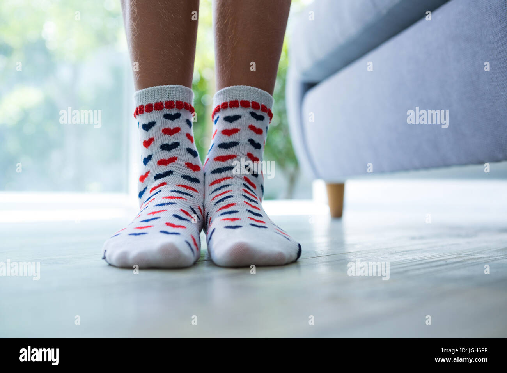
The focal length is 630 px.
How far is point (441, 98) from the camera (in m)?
0.932
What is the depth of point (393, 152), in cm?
109.7
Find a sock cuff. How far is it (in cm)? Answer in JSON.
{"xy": [243, 99], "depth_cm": 77.4}
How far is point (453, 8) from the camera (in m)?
0.865
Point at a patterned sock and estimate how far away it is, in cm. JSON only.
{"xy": [163, 185], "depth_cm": 76.6}
